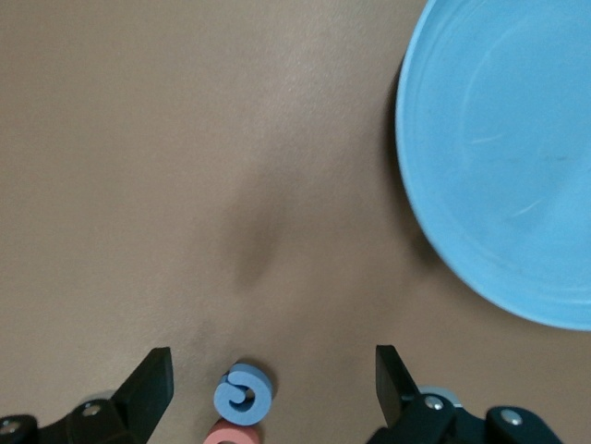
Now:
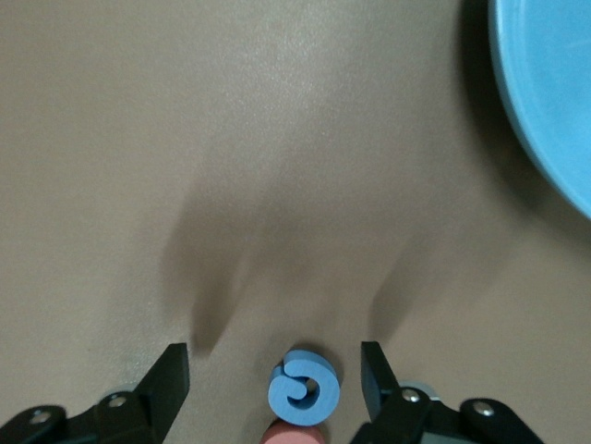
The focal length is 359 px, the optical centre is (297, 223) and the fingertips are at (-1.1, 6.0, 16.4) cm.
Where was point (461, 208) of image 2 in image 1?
[379, 258]
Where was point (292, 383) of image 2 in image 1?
[233, 389]
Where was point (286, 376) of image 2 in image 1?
[229, 383]
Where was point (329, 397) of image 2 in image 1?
[262, 404]
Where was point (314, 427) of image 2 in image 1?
[249, 427]
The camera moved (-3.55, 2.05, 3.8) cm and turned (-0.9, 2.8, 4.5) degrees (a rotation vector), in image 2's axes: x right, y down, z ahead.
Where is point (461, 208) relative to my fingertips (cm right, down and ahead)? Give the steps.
Same point in image 1: (379, 258)
Lens distortion: small
Corrected for the turn = (379, 258) rotated by (0.9, -2.8, -4.5) degrees = (363, 246)
Disparity in x = 363 - 461 = -98 px
Pixels from centre = 363 - 297 = 66 px
Depth = (focal length * move right - pixels from centre * move ahead) / disparity = (359 * (-3.55) - 66 * 3.8) / (-98) = (-1274.45 - 250.8) / (-98) = -1525.25 / (-98) = 15.6 cm
Right of the camera = (x - centre x) * depth / focal length = (461 - 297) * 15.6 / 359 = 7.1 cm
Down from the camera = (y - centre y) * depth / focal length = (208 - 223) * 15.6 / 359 = -0.7 cm
From the fingertips = (right, down, depth) - fingertips = (7.1, -0.7, 15.6) - (-1.1, 6.0, 16.4) = (8.2, -6.7, -0.8) cm
If I closed now, would that point be between the fingertips? no
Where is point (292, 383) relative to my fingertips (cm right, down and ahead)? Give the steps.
Same point in image 1: (233, 389)
Lens distortion: small
Corrected for the turn = (233, 389) rotated by (0.9, -2.8, -4.5) degrees = (228, 389)
Disparity in x = 228 - 292 = -64 px
Pixels from centre = 228 - 297 = -69 px
Depth = (focal length * move right - pixels from centre * move ahead) / disparity = (359 * (-3.55) - (-69) * 3.8) / (-64) = (-1274.45 - (-262.2)) / (-64) = -1012.25 / (-64) = 15.8 cm
Right of the camera = (x - centre x) * depth / focal length = (292 - 297) * 15.8 / 359 = -0.2 cm
Down from the camera = (y - centre y) * depth / focal length = (383 - 223) * 15.8 / 359 = 7.0 cm
From the fingertips = (right, down, depth) - fingertips = (-0.2, 7.0, 15.8) - (-1.1, 6.0, 16.4) = (0.9, 1.0, -0.6) cm
If I closed now, would that point be between the fingertips? maybe
